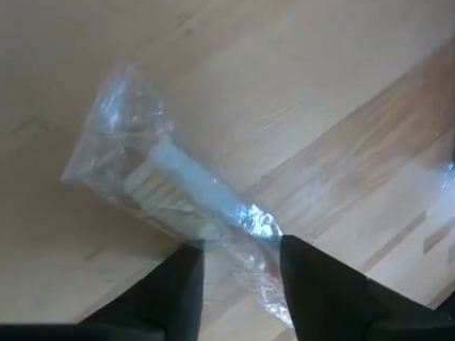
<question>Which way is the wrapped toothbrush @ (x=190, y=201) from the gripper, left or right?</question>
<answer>left</answer>
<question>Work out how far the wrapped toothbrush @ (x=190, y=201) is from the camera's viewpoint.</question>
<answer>3.8 inches</answer>
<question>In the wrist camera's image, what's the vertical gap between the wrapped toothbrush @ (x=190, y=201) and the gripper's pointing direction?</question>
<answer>0.7 inches up</answer>
